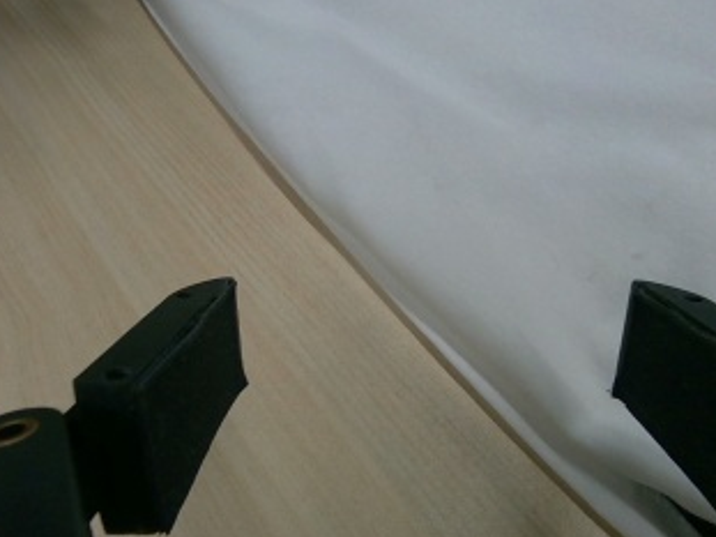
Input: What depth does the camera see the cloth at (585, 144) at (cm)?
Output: 16.9 cm
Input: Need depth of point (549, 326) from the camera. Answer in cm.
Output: 13.7 cm
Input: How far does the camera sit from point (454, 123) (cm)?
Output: 18.0 cm
